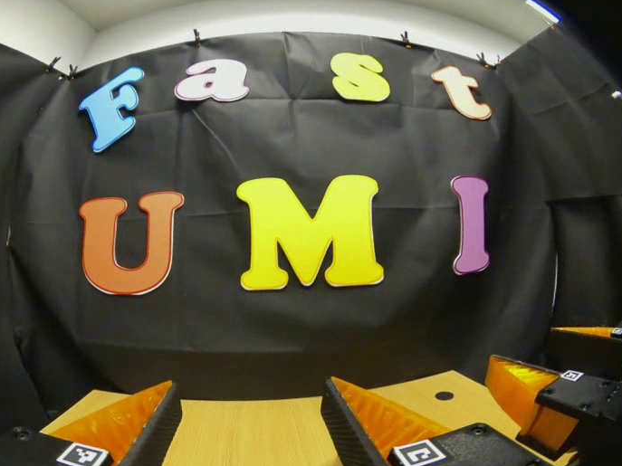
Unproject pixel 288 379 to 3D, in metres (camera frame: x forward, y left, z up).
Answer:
(0.574, 0.040, -0.378)

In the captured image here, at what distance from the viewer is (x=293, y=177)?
2.293 feet

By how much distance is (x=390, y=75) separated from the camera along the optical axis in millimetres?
830

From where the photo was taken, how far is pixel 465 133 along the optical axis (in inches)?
31.23

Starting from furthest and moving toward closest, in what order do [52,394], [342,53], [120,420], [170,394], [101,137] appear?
[342,53] → [101,137] → [52,394] → [170,394] → [120,420]

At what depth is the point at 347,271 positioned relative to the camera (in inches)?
26.15

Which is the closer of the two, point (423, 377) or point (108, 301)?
point (108, 301)

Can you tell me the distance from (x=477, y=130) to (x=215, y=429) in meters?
1.192

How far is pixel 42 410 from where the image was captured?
36.4cm

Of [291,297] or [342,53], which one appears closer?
[291,297]

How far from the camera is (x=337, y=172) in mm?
714

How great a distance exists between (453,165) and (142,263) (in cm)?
89.9

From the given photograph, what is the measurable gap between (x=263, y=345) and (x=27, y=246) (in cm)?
68.1

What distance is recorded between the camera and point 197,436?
377mm

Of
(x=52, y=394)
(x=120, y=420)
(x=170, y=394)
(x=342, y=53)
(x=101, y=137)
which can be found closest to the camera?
(x=120, y=420)

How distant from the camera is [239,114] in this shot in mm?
726

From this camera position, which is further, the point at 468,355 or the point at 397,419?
the point at 468,355

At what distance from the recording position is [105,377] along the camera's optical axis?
475mm

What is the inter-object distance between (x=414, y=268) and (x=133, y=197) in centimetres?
74.5

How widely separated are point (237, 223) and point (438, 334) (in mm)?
617

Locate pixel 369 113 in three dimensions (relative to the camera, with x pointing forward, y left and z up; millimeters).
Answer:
(782, -189, 406)

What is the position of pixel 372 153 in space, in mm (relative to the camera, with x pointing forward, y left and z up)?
(746, -173, 247)

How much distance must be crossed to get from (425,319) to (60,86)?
1493 mm
